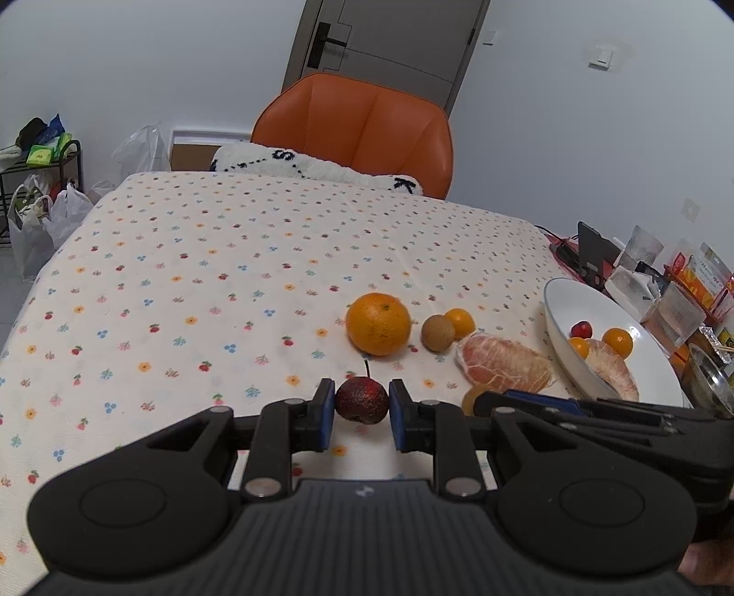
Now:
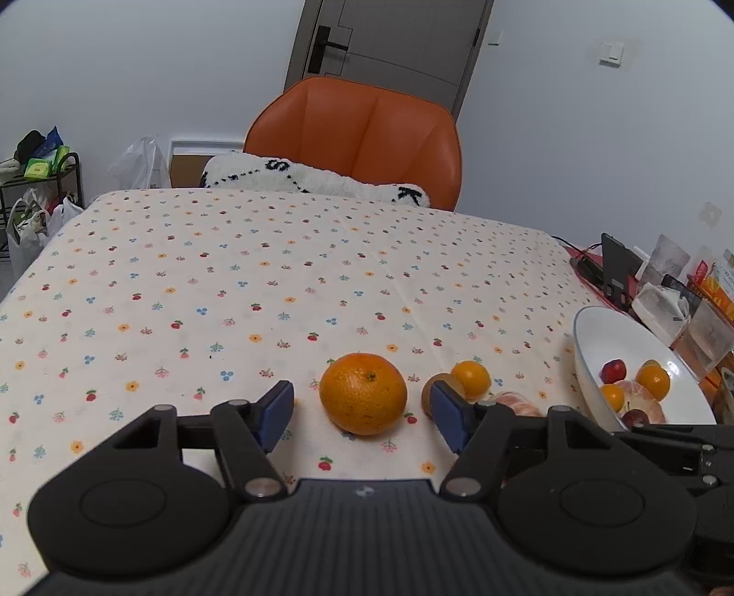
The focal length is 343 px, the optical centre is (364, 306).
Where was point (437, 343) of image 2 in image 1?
[431, 298]
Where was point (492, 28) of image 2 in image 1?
[487, 28]
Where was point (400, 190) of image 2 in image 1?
[396, 181]
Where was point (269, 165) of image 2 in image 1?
[275, 155]
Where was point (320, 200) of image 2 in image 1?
[328, 186]
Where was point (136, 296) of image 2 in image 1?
[183, 255]
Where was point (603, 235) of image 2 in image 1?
[580, 223]
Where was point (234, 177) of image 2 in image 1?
[243, 165]
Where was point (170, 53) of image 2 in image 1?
[174, 45]
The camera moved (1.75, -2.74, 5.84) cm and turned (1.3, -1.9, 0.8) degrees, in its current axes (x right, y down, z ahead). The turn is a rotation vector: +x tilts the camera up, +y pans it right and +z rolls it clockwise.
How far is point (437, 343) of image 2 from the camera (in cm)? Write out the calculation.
Same point in image 1: (431, 298)
Lens distortion: small
Corrected for the turn = (431, 298) rotated by (-1.3, 1.9, -0.8) degrees = (443, 305)
Disparity in y = 305 - 343 = -38 px
Pixels from centre = 305 - 306 = -1 px
Depth = (focal length * move down - pixels from centre * move ahead) / disparity = (343 * (-2.74) - (-1) * 5.84) / (-38) = (-939.82 - (-5.84)) / (-38) = -933.98 / (-38) = 24.6 cm
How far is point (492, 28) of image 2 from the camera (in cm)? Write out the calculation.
Same point in image 1: (487, 28)
Lens distortion: too large to triangulate
Estimated depth ~ 119.4 cm
